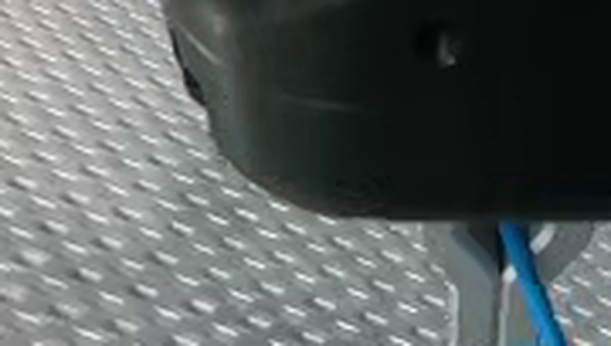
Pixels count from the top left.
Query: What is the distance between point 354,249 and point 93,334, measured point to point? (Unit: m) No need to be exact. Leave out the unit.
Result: 0.11
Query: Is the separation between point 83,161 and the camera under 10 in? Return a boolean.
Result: False
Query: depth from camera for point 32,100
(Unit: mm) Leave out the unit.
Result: 461
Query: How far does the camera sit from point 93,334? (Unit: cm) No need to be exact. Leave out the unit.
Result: 35
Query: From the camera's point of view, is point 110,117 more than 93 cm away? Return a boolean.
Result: False
